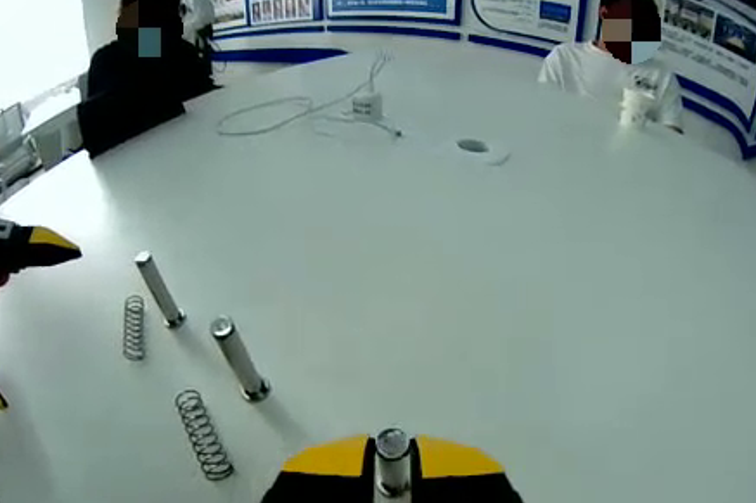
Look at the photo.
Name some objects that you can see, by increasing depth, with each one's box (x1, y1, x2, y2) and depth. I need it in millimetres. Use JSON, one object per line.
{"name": "metal spring", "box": [175, 389, 235, 481], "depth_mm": 163}
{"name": "metal spring", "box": [123, 294, 145, 361], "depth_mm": 199}
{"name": "white tape roll", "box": [452, 138, 510, 166], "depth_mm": 430}
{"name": "white power adapter", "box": [351, 92, 382, 123], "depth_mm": 477}

